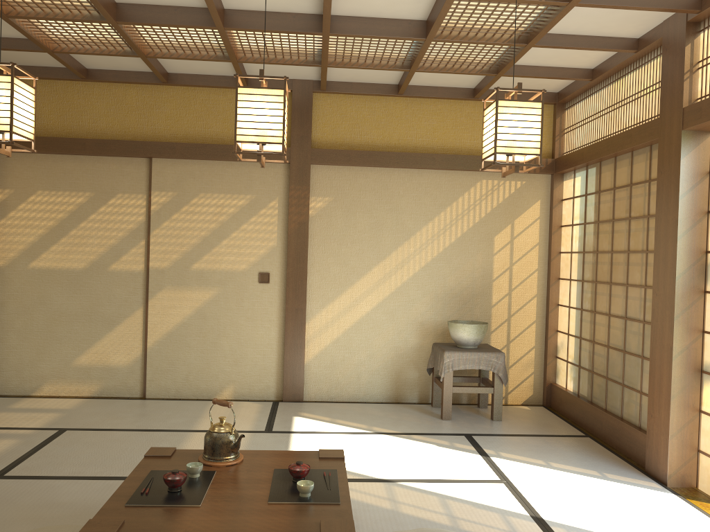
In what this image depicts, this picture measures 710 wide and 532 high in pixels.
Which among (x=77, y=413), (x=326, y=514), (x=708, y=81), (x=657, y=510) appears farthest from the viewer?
(x=77, y=413)

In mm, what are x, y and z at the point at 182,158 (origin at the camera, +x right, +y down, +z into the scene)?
(-1599, -990, 5685)

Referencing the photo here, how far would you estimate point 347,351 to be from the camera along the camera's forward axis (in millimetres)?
5826

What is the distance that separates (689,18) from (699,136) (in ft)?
2.38

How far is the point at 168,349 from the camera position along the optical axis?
18.8 feet

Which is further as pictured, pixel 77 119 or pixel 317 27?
pixel 77 119

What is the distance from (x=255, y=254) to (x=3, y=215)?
2.32 meters

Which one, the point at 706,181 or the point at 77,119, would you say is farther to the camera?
the point at 77,119

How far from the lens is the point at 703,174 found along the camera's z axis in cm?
383

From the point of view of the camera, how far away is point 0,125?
8.67 ft

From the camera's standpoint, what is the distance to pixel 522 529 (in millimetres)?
3150

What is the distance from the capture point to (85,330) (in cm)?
569

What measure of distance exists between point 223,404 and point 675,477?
2.85 meters

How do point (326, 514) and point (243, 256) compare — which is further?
point (243, 256)

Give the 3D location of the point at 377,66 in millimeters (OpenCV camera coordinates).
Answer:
(182, -1614, 4980)

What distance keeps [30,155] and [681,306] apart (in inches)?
215

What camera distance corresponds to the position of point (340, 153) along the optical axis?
5.72m

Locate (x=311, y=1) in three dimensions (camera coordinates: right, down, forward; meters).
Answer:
(-0.28, -1.73, 4.03)

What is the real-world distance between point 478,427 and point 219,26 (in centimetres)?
363

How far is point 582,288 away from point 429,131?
2.01m

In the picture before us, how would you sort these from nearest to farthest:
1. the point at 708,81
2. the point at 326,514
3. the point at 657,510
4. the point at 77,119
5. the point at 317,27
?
the point at 326,514, the point at 657,510, the point at 708,81, the point at 317,27, the point at 77,119

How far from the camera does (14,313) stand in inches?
222

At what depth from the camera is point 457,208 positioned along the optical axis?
19.2 ft
